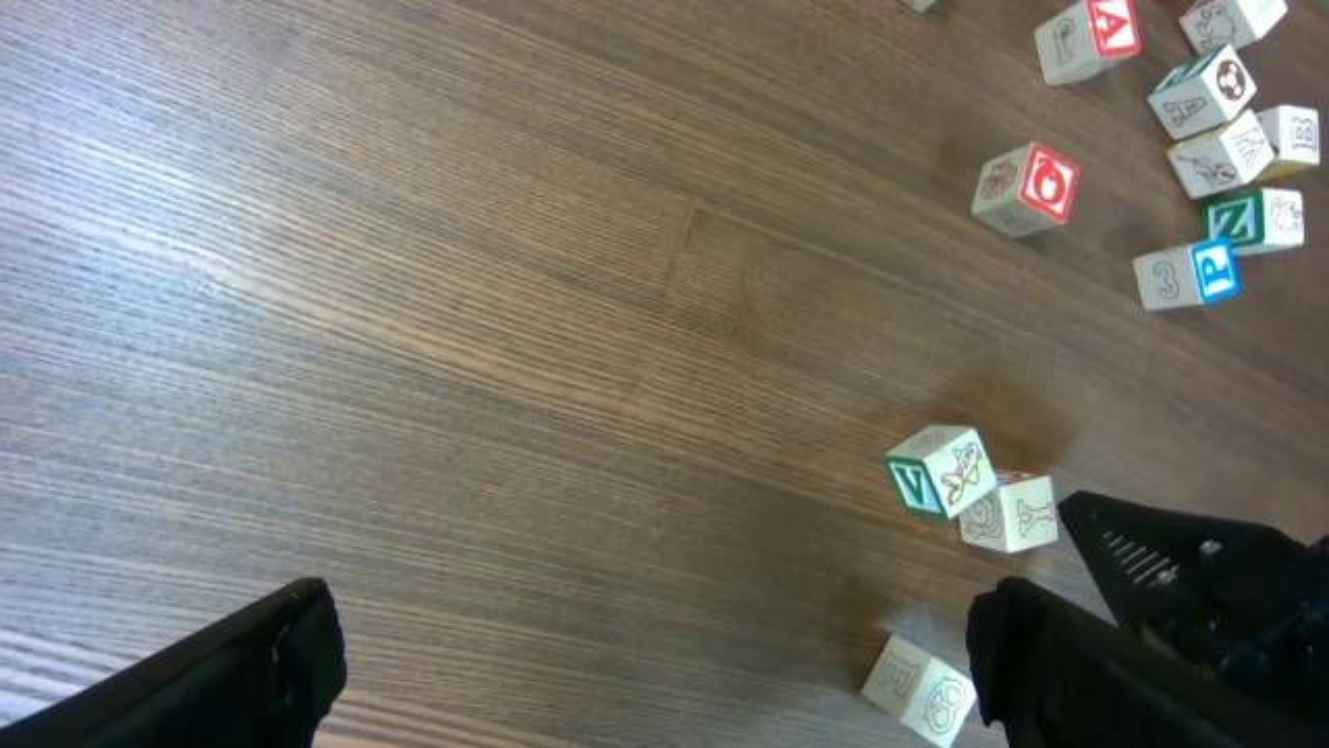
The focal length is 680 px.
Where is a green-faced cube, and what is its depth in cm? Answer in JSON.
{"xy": [1257, 219], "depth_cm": 35.5}
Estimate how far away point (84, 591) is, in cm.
21.7
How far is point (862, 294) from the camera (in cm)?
30.9
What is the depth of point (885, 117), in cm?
31.8
